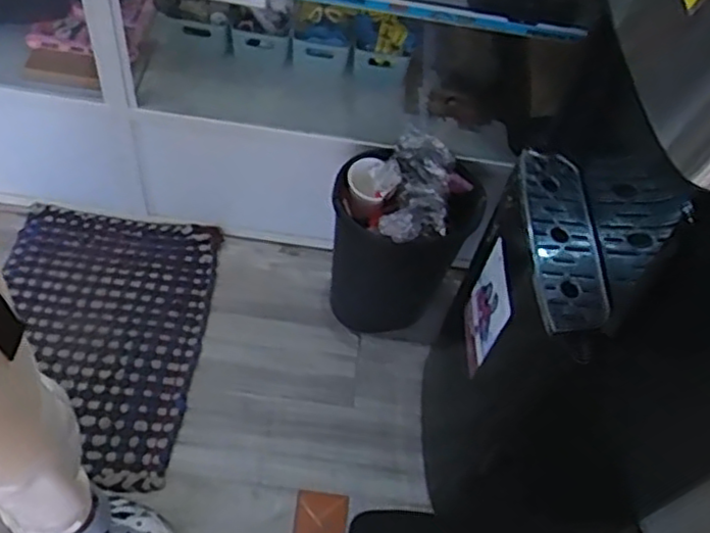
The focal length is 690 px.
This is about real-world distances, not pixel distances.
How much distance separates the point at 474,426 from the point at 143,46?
2.841 ft

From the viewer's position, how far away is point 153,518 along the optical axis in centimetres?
102.9

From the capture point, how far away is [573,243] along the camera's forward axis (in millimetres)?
739

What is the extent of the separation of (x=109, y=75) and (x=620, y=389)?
0.923m

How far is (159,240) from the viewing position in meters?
1.363

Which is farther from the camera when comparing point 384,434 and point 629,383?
point 384,434

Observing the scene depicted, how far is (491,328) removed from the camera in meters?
0.844

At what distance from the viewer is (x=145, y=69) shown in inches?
45.72

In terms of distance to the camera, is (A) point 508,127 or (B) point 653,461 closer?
(B) point 653,461

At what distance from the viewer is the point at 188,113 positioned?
45.62 inches

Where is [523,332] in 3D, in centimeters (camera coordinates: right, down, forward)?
(28.2, 11.0, 115.5)

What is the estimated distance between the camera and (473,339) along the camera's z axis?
35.75 inches

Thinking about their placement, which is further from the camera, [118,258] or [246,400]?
[118,258]

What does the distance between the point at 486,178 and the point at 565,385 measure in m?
0.364

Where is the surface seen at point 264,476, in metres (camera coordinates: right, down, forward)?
(-0.146, 0.338, 1.118)

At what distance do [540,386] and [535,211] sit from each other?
1.646 feet

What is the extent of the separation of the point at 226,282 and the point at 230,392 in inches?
9.12

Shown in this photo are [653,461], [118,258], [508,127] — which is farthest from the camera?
[118,258]

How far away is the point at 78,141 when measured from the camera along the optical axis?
1.190m

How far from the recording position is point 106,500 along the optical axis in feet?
3.345

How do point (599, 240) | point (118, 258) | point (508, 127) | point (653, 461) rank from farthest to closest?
point (118, 258), point (508, 127), point (653, 461), point (599, 240)

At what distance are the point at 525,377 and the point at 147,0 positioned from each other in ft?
2.961

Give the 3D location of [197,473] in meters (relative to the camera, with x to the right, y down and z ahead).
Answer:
(-0.251, 0.329, 1.103)
